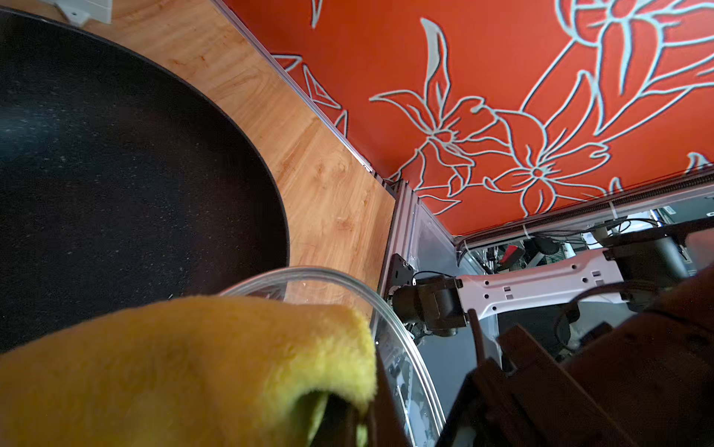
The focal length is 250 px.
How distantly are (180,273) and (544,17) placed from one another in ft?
1.952

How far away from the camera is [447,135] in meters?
0.559

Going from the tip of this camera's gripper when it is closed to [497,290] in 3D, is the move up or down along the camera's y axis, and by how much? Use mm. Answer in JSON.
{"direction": "down", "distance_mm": 60}

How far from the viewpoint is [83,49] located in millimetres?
201

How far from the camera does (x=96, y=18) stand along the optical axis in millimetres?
270

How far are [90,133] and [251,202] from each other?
14.8cm

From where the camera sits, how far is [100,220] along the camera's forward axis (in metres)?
0.233

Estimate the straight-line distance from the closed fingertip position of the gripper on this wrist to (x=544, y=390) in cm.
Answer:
7.6

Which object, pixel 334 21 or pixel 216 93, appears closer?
pixel 216 93

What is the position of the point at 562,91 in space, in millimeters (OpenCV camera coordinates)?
(359, -207, 444)

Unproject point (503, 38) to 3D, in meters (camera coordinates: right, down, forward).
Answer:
(0.235, -0.275, 0.413)

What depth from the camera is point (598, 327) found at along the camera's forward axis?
0.134 meters

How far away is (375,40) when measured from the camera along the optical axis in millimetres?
463

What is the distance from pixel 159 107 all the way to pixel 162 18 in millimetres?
186

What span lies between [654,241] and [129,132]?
60.1cm

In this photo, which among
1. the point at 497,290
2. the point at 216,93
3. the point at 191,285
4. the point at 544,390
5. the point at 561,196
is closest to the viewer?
the point at 544,390

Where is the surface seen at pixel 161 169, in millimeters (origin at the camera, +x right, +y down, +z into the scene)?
(-214, -46, 266)

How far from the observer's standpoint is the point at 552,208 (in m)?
0.629

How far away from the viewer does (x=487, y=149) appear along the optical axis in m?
0.560

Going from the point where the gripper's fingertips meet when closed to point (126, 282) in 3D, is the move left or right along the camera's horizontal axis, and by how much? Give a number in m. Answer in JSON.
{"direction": "left", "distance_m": 0.221}

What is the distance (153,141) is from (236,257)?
0.140 m

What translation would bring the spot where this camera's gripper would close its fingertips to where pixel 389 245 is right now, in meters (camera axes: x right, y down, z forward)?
(0.061, 0.010, 0.453)

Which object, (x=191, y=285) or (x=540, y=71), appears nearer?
(x=191, y=285)

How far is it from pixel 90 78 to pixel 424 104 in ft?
1.608

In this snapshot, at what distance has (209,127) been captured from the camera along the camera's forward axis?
267 millimetres

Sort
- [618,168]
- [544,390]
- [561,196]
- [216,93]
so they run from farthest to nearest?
[561,196] > [618,168] > [216,93] > [544,390]
